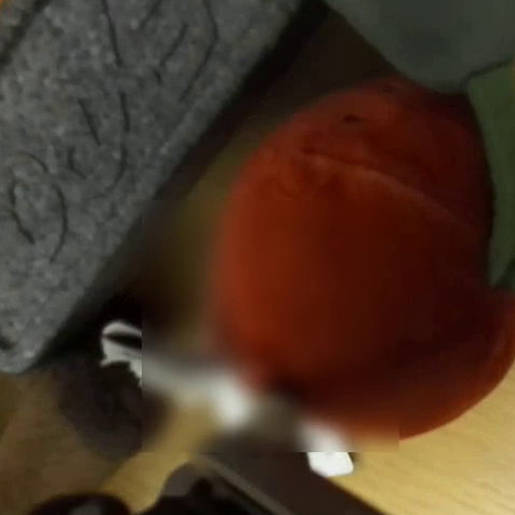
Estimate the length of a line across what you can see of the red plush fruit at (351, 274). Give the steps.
Actual span ~ 5.8 cm
Endpoints: (213, 332), (493, 215)
Span in pixels = sqrt((493 - 213)**2 + (332 - 215)**2) = 303 px
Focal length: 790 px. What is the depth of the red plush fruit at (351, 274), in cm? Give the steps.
Distance from the camera = focal length * actual span / span in pixels = 790 * 5.8 / 303 = 15.1 cm
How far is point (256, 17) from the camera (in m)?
0.159
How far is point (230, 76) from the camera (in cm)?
16.3
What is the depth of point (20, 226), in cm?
17.6
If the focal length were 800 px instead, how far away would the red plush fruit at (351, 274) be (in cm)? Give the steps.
Distance from the camera = focal length * actual span / span in pixels = 800 * 5.8 / 303 = 15.3 cm
